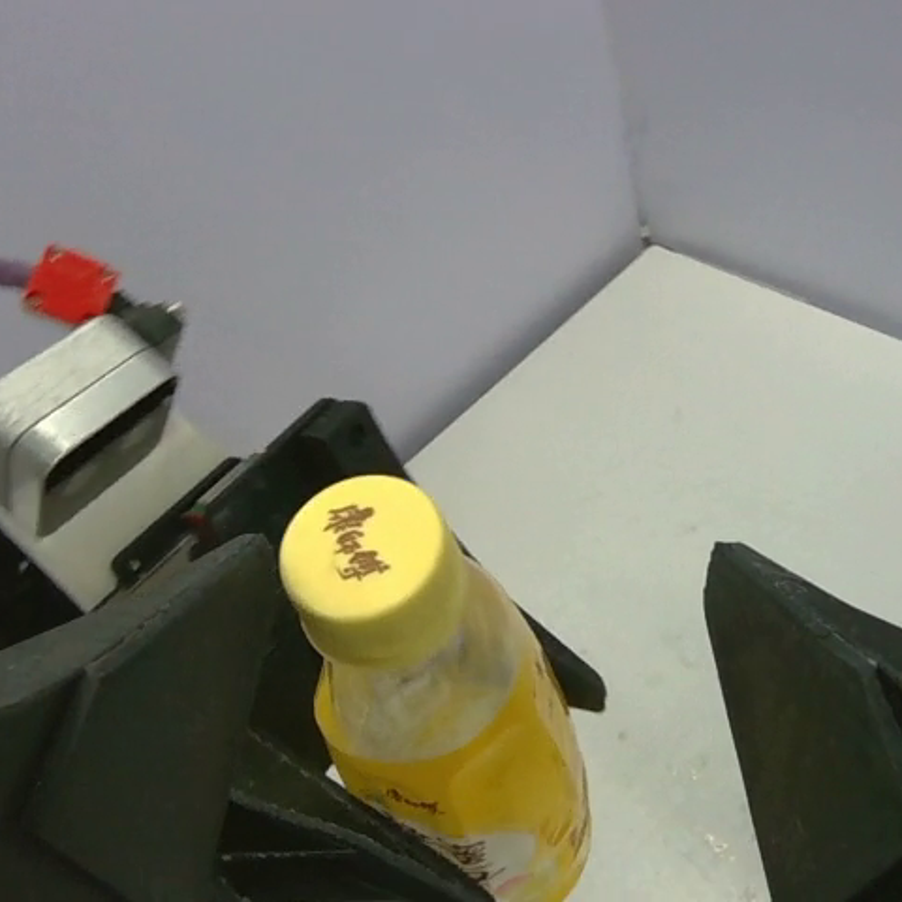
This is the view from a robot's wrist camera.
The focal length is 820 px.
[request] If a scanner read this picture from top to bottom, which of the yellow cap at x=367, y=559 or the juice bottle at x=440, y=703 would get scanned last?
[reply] The juice bottle.
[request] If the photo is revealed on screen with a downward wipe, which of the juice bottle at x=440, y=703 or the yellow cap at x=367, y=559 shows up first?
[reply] The yellow cap.
